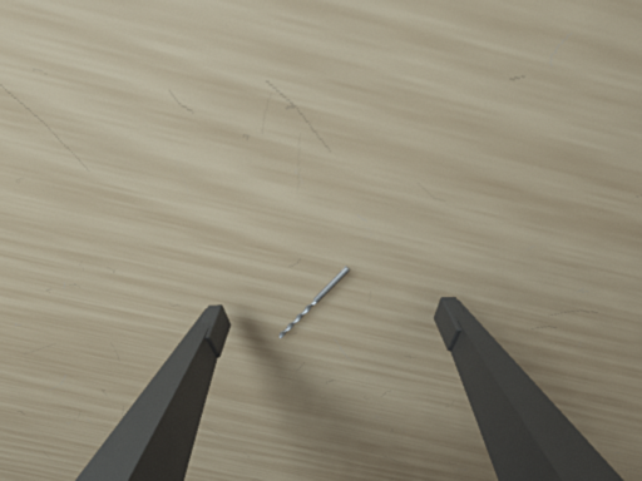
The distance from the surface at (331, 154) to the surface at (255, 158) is 0.034 m.
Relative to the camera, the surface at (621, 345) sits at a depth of 0.133 m.
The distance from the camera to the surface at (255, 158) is 0.109 m.
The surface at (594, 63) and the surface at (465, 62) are 0.046 m apart.
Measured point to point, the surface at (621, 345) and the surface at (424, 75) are 0.175 m apart.
